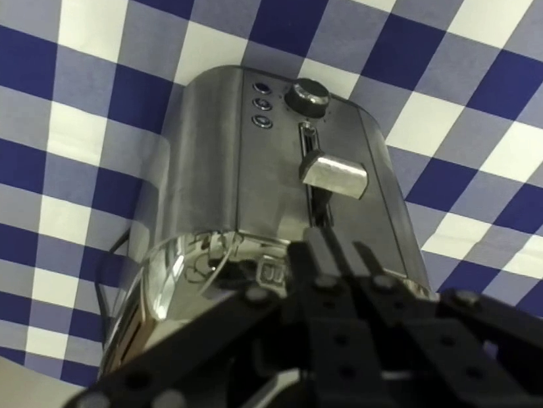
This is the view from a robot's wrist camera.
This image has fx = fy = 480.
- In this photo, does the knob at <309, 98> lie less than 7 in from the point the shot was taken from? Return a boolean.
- false
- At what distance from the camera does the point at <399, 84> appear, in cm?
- 33.0 cm
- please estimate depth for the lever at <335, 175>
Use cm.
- 21.0 cm
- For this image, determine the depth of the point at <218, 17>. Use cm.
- 30.0 cm
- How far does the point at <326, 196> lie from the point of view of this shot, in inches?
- 8.6 in
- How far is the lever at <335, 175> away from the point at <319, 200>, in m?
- 0.015 m
